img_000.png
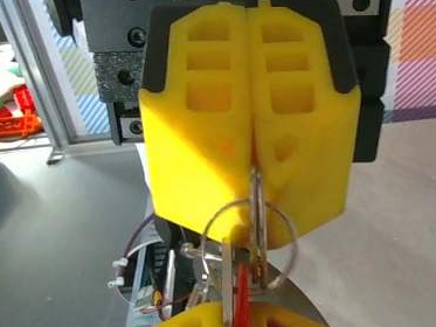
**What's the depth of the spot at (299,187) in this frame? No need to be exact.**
around 9 cm

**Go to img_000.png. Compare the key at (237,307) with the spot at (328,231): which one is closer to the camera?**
the key at (237,307)

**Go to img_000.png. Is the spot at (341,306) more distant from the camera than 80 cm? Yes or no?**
no

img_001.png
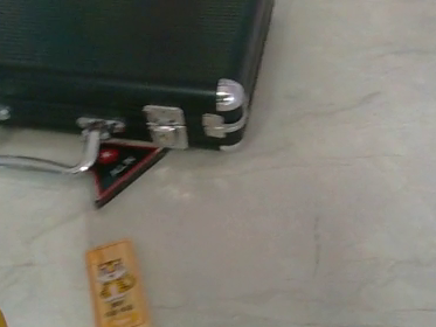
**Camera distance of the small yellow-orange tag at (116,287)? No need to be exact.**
around 27 cm

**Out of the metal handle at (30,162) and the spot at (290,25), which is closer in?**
the metal handle at (30,162)

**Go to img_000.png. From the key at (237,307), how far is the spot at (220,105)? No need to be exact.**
around 4 cm

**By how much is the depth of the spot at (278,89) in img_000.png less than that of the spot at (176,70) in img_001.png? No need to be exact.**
21 cm

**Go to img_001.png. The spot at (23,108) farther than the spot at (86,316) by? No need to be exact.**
around 7 cm

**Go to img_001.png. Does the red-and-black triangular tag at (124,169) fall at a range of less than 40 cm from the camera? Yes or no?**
yes

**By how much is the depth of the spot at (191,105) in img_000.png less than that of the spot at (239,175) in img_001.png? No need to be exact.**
23 cm

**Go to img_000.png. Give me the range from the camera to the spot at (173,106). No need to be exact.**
around 10 cm

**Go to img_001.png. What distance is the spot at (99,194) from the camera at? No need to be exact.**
around 32 cm

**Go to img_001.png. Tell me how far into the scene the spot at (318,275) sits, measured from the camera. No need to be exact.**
around 28 cm

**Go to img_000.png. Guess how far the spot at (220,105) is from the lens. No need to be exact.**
around 10 cm

